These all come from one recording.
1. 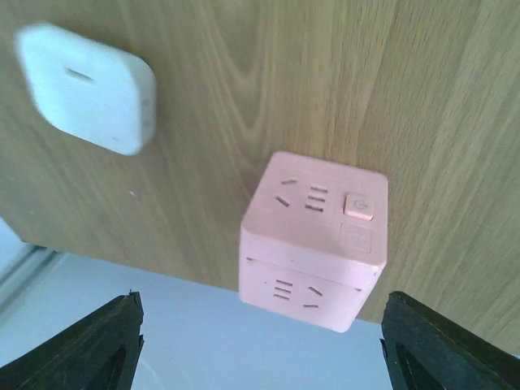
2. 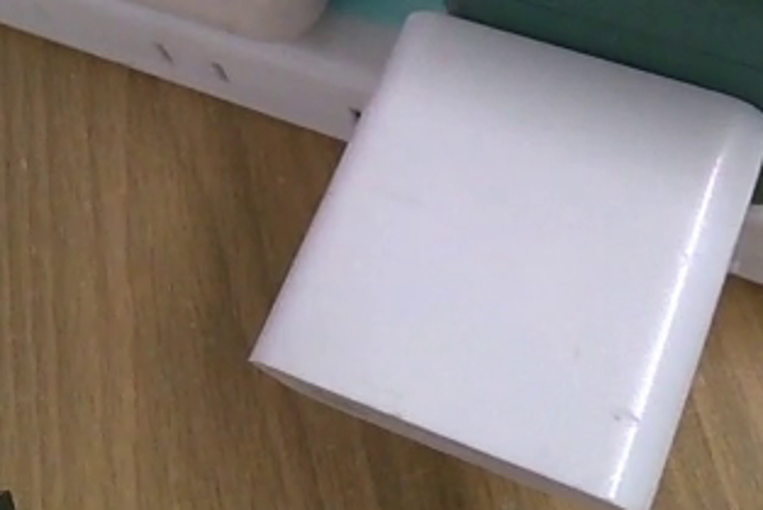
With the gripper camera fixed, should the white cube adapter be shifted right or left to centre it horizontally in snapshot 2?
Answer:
left
